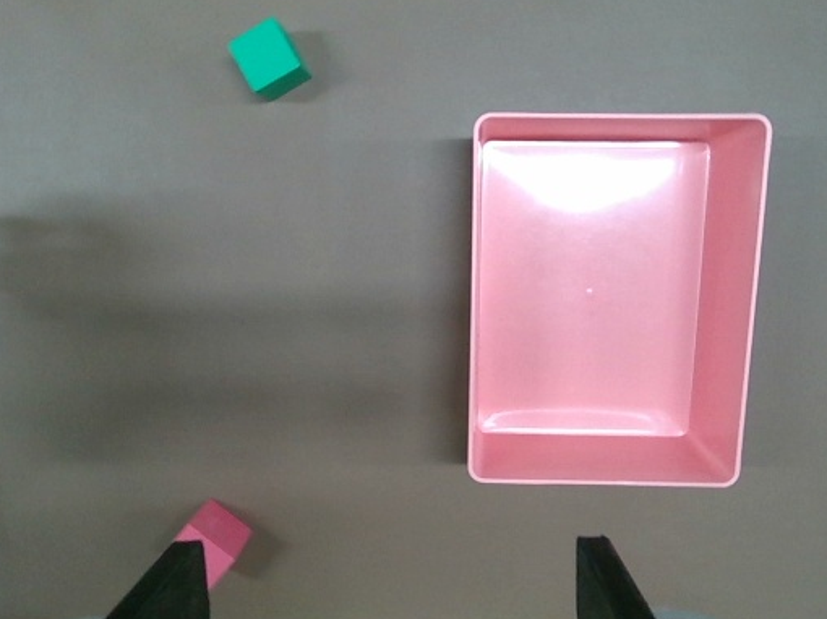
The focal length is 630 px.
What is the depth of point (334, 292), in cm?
64.4
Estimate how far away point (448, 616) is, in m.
0.70
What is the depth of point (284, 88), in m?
0.60
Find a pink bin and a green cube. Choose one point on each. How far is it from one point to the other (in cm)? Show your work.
Pink bin: at (618, 222), depth ~ 61.7 cm
Green cube: at (265, 55), depth ~ 55.4 cm
Offset in the image plane ~ 35.9 cm
Depth offset = 61.7 - 55.4 = 6.3 cm
Total distance = sqrt(offset in the image plane**2 + depth offset**2) = sqrt(35.9**2 + 6.3**2) = 36.4 cm
